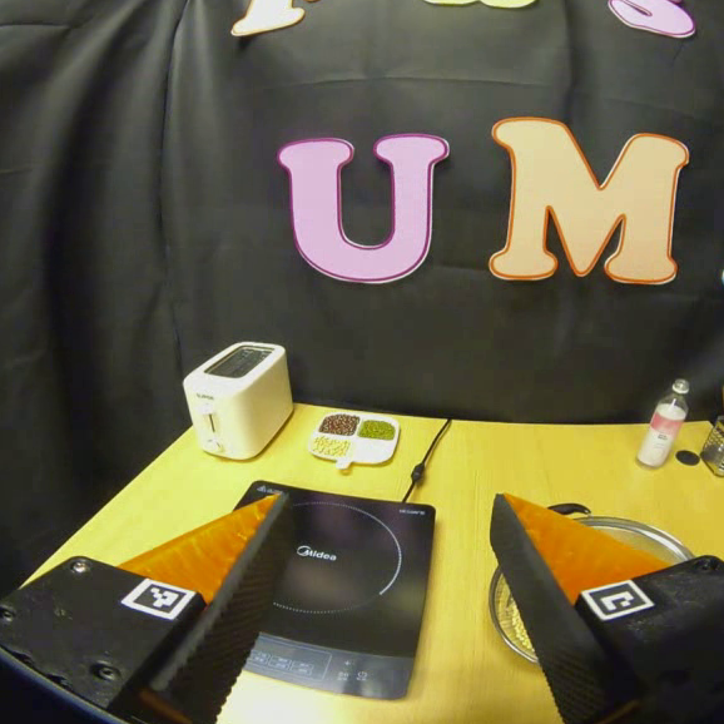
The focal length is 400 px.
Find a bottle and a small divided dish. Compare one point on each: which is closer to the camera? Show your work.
Bottle: at (669, 417), depth ~ 51.8 cm
Small divided dish: at (357, 436), depth ~ 67.6 cm
Comparison: 51.8 < 67.6
Answer: bottle
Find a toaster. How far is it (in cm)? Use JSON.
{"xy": [239, 392], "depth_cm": 57.7}
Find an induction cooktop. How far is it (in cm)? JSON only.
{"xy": [340, 628], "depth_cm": 28.2}
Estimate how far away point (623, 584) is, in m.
0.067
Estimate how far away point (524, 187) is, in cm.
56.9
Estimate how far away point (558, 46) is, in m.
0.471
